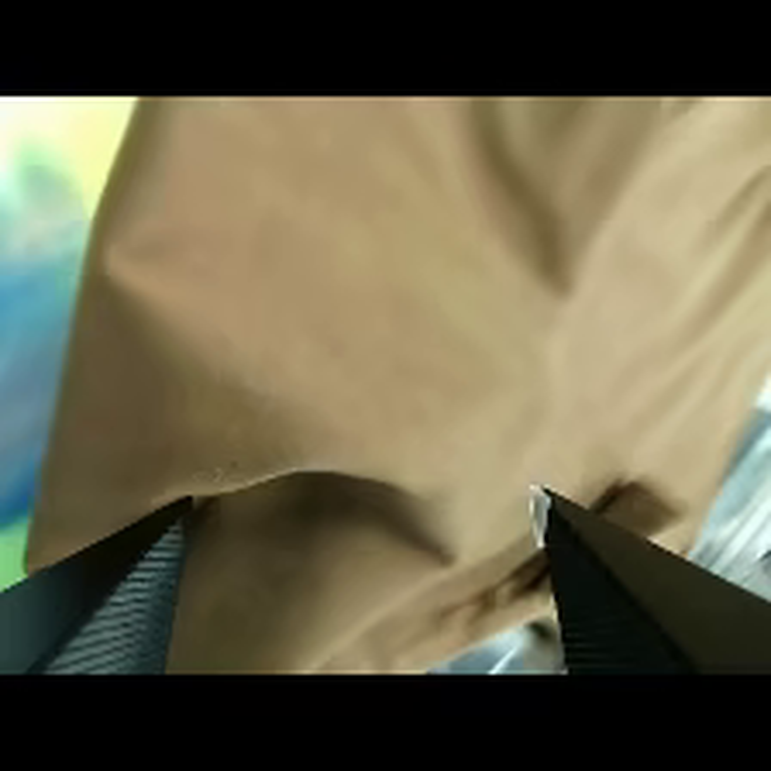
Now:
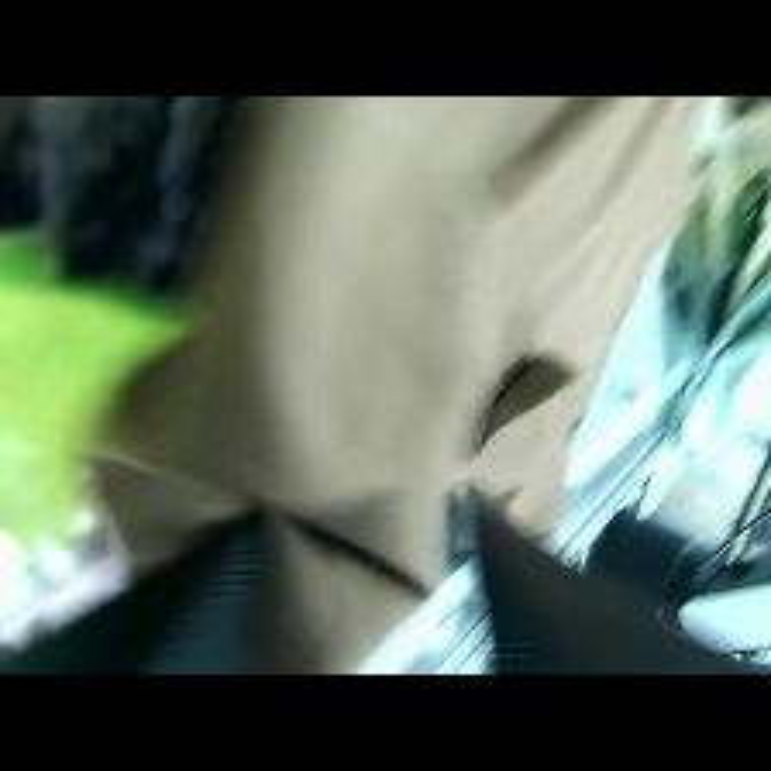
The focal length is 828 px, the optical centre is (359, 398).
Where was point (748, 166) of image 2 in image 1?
out of view
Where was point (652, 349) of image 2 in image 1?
out of view
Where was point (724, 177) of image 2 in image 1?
out of view
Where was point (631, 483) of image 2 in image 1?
out of view
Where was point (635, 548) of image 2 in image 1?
out of view
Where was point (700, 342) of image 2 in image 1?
out of view
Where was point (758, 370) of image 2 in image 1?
out of view
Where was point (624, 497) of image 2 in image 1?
out of view
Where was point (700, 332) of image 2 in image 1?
out of view
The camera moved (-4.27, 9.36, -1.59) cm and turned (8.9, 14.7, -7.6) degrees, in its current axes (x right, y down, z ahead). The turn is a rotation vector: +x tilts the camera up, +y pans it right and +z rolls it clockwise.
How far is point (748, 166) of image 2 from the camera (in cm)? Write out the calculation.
In image 1: out of view, so can't triangulate
Depth ≈ 80.8 cm
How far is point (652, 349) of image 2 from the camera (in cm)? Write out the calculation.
In image 1: out of view, so can't triangulate
Depth ≈ 79.6 cm
